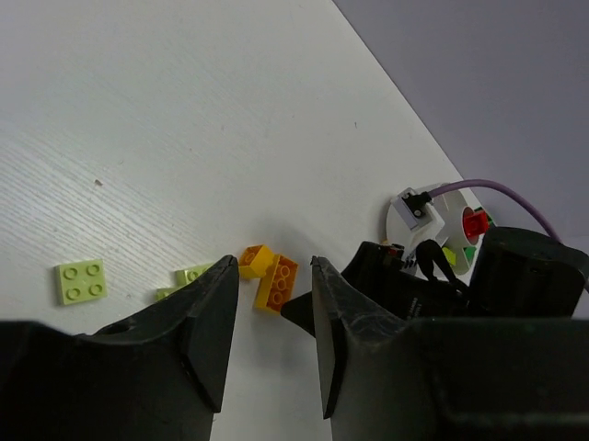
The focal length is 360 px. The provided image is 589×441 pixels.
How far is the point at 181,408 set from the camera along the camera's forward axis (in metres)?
0.074

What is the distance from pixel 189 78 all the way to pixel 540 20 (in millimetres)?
520

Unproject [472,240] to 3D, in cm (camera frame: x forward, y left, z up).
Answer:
(54.5, -28.1, -2.5)

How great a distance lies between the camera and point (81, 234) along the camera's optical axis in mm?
305

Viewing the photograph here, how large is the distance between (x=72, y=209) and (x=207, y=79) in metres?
0.209

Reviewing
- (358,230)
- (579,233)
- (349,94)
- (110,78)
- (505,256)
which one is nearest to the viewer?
(505,256)

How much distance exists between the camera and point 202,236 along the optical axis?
0.379 metres

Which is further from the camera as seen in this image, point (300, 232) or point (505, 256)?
point (300, 232)

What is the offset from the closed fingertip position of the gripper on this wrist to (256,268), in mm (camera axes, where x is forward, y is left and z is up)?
(230, 27, -30)

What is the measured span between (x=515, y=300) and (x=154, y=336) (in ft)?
0.883

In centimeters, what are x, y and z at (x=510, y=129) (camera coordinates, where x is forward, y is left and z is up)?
(69.5, -43.3, 18.5)

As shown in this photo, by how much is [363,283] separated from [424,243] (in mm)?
76

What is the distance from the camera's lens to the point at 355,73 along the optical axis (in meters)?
0.611

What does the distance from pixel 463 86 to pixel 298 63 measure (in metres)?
0.336

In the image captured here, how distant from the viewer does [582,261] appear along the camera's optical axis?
0.243 m

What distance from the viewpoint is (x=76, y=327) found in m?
0.293

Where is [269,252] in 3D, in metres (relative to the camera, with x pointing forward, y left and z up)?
(0.395, 0.020, -0.031)

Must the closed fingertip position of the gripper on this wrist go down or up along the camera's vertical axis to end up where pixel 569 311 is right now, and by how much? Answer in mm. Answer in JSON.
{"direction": "down", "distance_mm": 44}

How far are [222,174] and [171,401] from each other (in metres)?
0.354

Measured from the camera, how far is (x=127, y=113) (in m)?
0.346

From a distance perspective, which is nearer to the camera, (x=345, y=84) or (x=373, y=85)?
(x=345, y=84)

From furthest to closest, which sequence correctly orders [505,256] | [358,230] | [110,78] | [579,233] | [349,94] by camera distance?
[579,233] → [349,94] → [358,230] → [110,78] → [505,256]

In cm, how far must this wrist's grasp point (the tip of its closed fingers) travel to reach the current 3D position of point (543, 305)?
21.4

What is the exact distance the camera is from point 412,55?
63.9cm

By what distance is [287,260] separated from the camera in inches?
16.57

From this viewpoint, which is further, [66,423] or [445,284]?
[445,284]

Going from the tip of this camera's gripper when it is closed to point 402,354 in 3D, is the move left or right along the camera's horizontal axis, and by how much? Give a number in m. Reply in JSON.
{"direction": "right", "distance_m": 0.019}
